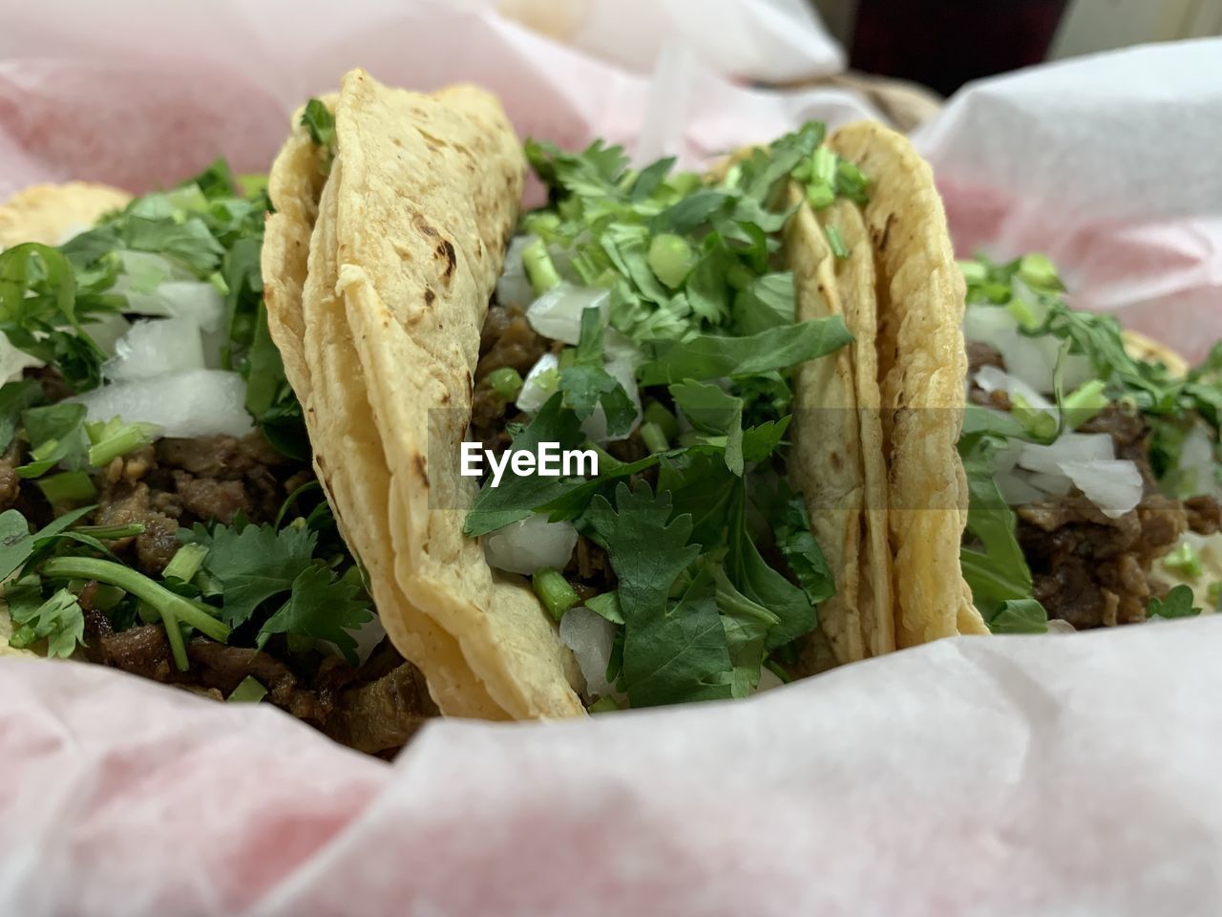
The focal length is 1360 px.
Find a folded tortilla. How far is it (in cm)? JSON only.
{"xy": [410, 373], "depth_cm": 13.9}
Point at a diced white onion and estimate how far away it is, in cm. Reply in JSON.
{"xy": [176, 404], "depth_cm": 17.3}
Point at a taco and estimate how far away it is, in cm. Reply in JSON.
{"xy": [597, 379], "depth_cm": 16.2}
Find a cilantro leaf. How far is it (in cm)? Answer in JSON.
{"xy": [648, 607], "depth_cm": 15.4}
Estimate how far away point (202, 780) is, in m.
0.124
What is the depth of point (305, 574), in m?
0.157
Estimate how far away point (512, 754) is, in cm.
11.9
